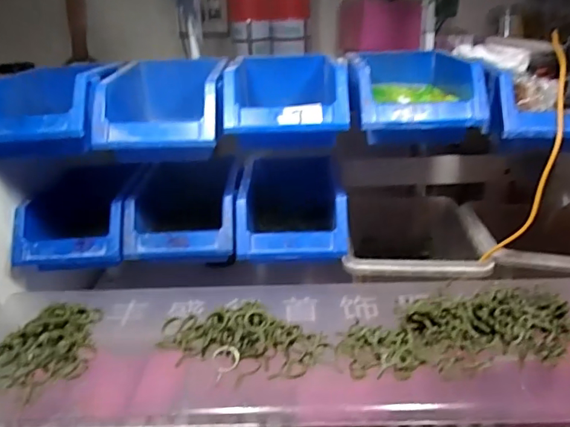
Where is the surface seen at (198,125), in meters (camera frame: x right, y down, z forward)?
(-0.085, -0.087, 0.472)

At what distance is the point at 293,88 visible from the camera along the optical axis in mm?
601

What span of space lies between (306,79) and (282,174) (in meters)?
0.12

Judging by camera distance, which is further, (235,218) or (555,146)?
(235,218)

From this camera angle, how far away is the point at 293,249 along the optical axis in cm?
51.3

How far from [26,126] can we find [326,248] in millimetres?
326

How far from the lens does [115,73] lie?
52.7 cm

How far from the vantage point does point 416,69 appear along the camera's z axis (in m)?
0.59

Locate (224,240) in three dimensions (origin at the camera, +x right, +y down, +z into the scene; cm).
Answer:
(-6.6, 3.0, 51.8)

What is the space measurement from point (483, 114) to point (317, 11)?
0.45m

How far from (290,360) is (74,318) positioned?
0.20 metres

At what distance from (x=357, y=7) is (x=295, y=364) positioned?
575mm

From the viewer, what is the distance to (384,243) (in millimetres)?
694

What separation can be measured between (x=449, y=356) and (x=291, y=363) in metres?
0.13

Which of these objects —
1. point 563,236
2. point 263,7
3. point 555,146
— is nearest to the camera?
point 555,146

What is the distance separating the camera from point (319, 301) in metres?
0.48

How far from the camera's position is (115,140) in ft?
1.53

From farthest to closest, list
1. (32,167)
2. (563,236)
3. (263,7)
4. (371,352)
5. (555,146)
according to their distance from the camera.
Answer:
1. (263,7)
2. (563,236)
3. (32,167)
4. (555,146)
5. (371,352)

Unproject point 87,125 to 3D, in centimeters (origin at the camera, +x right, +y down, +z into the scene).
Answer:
(-19.4, -8.6, 46.7)

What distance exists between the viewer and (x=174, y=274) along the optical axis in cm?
73.1

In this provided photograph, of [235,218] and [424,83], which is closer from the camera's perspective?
[235,218]

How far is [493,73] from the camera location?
48.0 centimetres

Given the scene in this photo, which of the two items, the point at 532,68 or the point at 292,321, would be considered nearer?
the point at 292,321
